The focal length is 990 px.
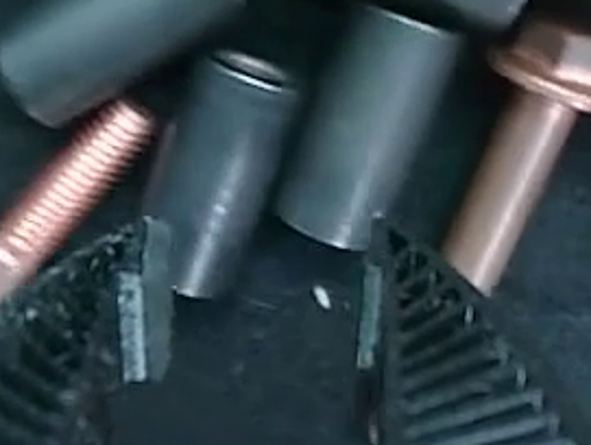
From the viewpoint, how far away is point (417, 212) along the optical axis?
0.17m

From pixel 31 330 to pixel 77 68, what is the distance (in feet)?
0.18

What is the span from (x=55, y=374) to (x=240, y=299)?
73 millimetres

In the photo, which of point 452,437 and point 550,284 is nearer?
point 452,437

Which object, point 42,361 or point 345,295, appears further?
point 345,295

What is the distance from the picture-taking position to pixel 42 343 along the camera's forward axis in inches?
4.25

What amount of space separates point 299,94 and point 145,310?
0.05m

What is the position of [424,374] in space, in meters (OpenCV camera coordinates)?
(0.013, 0.015, 0.107)

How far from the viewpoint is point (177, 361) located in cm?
17.9

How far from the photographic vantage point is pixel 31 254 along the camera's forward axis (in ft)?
0.54

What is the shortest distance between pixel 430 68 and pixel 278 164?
0.03 metres

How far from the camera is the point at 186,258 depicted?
160 millimetres

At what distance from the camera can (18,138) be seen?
6.52 inches

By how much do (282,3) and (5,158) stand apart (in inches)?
2.14

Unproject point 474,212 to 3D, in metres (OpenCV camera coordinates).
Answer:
(0.028, -0.002, 0.163)

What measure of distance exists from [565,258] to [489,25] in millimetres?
46

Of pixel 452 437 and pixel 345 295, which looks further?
pixel 345 295

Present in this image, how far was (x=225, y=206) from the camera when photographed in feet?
0.51

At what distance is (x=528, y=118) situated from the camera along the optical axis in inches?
6.14

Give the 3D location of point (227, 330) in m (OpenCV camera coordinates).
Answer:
(-0.012, 0.019, 0.178)

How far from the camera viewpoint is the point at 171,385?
18.1cm
